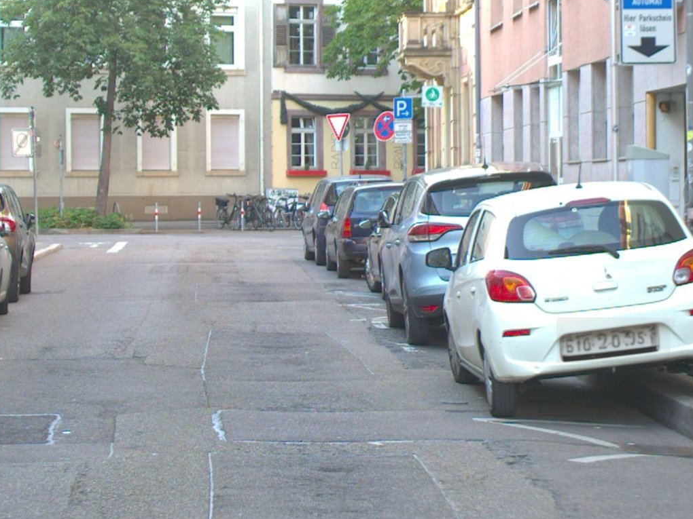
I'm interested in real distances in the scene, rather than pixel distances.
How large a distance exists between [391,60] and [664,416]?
204ft

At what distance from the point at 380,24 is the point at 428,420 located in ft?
204

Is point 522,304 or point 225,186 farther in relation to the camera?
point 225,186

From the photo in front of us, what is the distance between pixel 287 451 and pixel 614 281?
2736mm

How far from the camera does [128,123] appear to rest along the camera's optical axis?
7214 centimetres

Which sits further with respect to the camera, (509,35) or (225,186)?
(225,186)

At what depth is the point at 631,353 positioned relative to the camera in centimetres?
1515

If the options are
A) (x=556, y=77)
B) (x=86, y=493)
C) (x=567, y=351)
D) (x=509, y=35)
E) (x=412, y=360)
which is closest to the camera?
(x=86, y=493)

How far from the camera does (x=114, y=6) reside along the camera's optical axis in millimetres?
70798

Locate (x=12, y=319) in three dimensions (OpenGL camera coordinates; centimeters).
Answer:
(-360, -64, -2498)

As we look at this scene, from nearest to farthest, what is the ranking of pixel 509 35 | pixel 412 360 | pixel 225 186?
pixel 412 360
pixel 509 35
pixel 225 186

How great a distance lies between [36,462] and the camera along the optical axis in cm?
1314

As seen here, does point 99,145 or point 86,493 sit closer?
point 86,493

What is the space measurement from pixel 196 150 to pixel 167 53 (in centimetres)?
1064

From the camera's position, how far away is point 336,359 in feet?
67.0

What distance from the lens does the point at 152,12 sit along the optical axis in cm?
7855

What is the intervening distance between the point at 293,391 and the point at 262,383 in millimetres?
779

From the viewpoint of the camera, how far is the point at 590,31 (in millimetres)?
36244

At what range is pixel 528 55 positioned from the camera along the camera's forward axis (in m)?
43.6

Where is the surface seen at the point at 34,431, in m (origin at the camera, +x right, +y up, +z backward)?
(-1.98, -1.08, -14.76)

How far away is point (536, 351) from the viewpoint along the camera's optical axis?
15193 mm

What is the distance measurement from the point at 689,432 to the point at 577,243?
1.45 meters

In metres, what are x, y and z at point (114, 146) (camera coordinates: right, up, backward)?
(-7.82, 3.81, -78.24)
